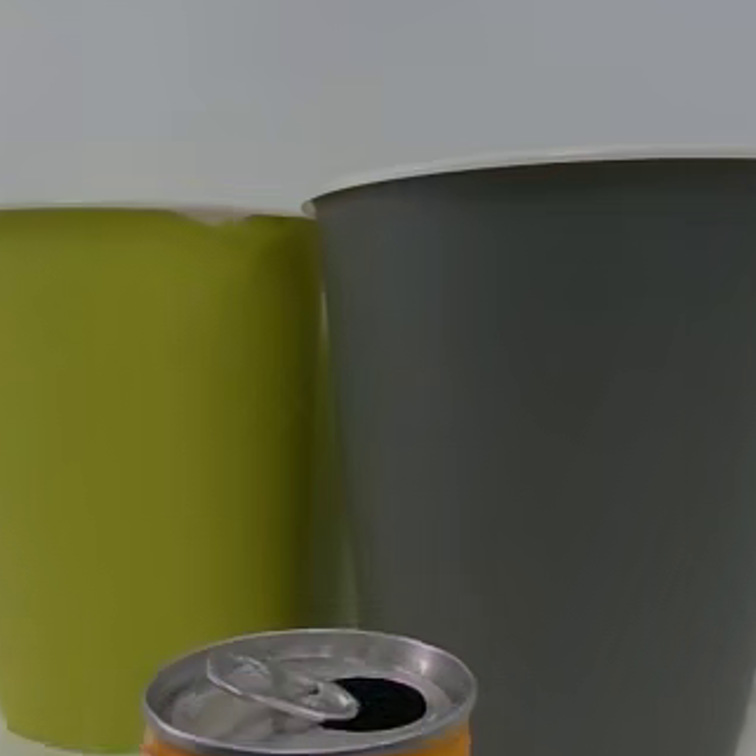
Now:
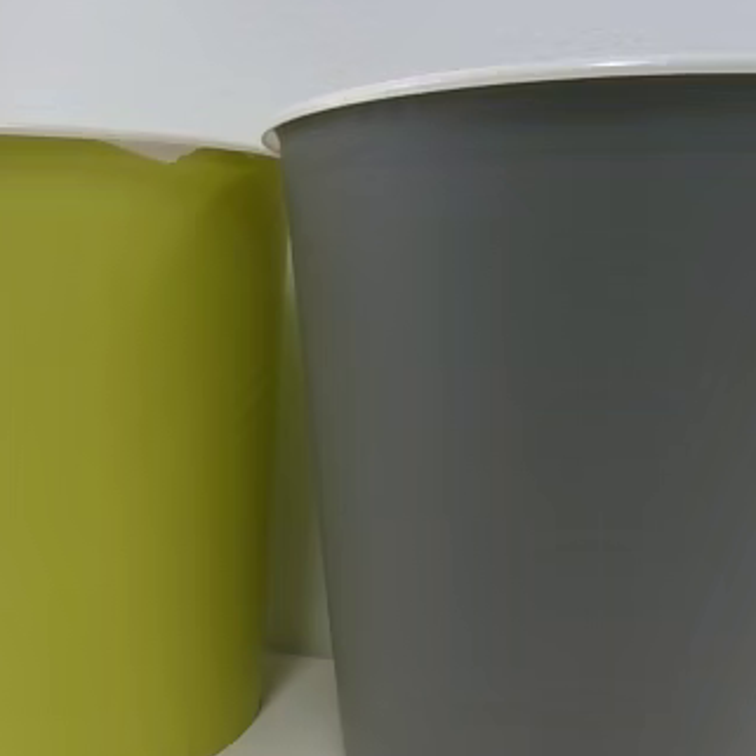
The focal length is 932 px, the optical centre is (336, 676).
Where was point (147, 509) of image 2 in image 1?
[204, 507]
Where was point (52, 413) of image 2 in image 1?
[130, 426]
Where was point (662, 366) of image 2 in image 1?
[617, 381]
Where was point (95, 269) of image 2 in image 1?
[168, 310]
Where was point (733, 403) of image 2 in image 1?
[675, 410]
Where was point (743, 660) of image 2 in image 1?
[697, 623]
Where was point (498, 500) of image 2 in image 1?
[491, 490]
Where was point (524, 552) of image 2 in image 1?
[513, 532]
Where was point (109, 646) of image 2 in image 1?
[170, 623]
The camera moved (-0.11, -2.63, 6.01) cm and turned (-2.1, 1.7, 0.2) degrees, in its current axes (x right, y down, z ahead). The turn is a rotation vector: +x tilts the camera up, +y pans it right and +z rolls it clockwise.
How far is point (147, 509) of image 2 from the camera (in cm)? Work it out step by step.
Match in image 1: (204, 507)
Lens distortion: small
With the camera's turn undone = (204, 507) rotated by (2.1, -1.7, -0.2) degrees = (174, 471)
Shift in y = 471 - 509 = -38 px
Pixels from centre = 471 - 676 = -205 px
Depth = (focal length × move down - pixels from centre × move ahead) / shift = (932 × (-2.63) - (-205) × 6.01) / (-38) = (-2451.16 - (-1232.05)) / (-38) = -1219.11 / (-38) = 32.1 cm
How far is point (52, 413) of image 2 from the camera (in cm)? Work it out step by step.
Match in image 1: (130, 426)
Lens distortion: small
With the camera's turn undone = (130, 426) rotated by (2.1, -1.7, -0.2) degrees = (97, 388)
Shift in x = 97 - 52 = 45 px
Pixels from centre = 97 - 336 = -239 px
Depth = (focal length × move right - pixels from centre × move ahead) / shift = (932 × (-0.11) - (-239) × 6.01) / 45 = (-102.52 - (-1436.39)) / 45 = 1333.87 / 45 = 29.6 cm
